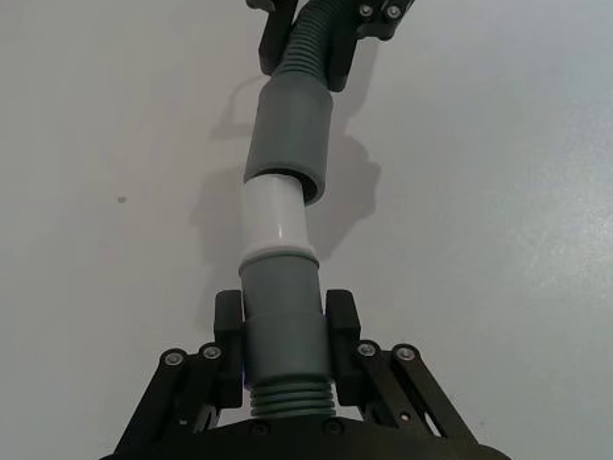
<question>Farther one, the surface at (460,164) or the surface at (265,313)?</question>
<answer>surface at (460,164)</answer>
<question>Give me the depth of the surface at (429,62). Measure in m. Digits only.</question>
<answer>0.360</answer>
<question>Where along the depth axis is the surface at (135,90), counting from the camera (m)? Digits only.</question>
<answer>0.389</answer>
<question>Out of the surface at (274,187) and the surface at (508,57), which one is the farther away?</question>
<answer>surface at (508,57)</answer>
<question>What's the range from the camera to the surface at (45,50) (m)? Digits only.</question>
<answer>0.431</answer>
